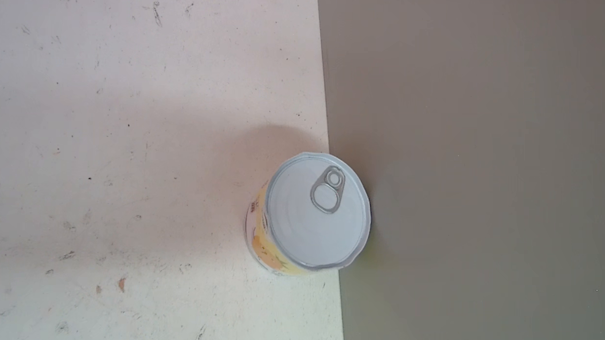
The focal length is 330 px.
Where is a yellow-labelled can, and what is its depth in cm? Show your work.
Location: (317, 215)
Endpoints: (298, 154), (316, 271)
Apparent size = sqrt((316 - 298)^2 + (271 - 154)^2) = 118 px
Physical size: about 7.1 cm
Depth = focal length * physical size / apparent size = 330 * 7.1 / 118 = 19.9 cm
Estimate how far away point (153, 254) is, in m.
0.22
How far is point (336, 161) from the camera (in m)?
0.23
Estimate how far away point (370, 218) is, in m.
0.23
